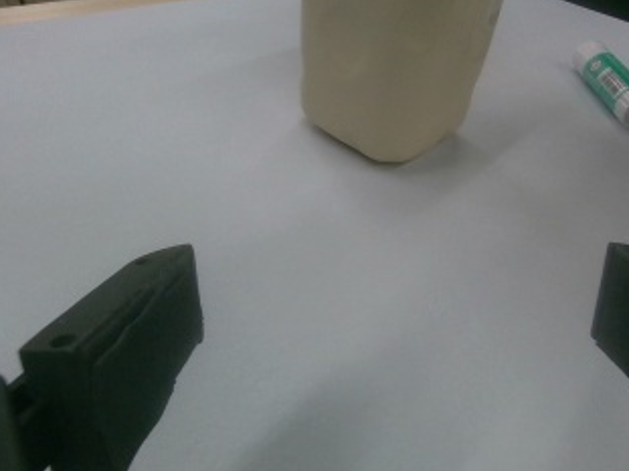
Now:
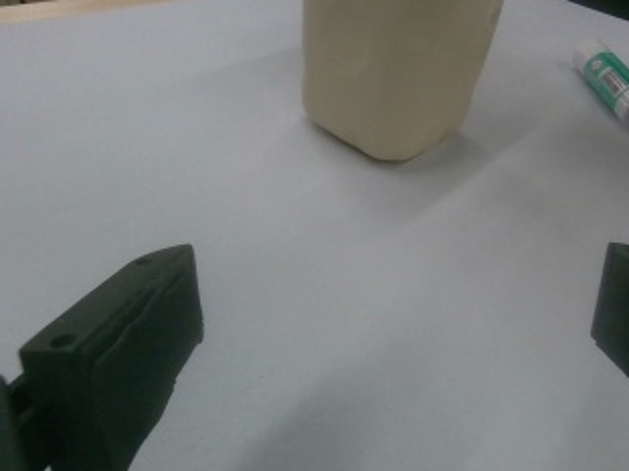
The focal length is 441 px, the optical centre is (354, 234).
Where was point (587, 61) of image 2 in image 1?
[586, 62]
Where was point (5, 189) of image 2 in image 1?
[2, 191]
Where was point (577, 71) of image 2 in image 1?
[576, 72]
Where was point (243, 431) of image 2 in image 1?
[241, 435]
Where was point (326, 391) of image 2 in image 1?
[325, 394]
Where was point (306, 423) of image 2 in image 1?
[304, 427]
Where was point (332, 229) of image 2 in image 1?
[331, 231]
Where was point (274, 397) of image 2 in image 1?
[272, 400]
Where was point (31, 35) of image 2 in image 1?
[29, 36]
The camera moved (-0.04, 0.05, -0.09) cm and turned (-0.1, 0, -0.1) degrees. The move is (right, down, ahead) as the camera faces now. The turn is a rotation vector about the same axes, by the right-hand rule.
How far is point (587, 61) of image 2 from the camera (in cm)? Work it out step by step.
Match in image 1: (586, 62)
Lens distortion: small
Without the rotation = (586, 62) rotated by (0.1, 0, 0.1) degrees = (586, 62)
Parallax in x = 586 - 587 = -1 px, too small to triangulate
Depth by eye ≈ 35.5 cm
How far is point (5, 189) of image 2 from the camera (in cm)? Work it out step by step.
Match in image 1: (2, 191)
Lens distortion: small
Without the rotation = (2, 191) rotated by (0.1, 0, 0.1) degrees = (2, 190)
Parallax in x = 2 - 5 = -3 px, too small to triangulate
Depth by eye ≈ 20.0 cm
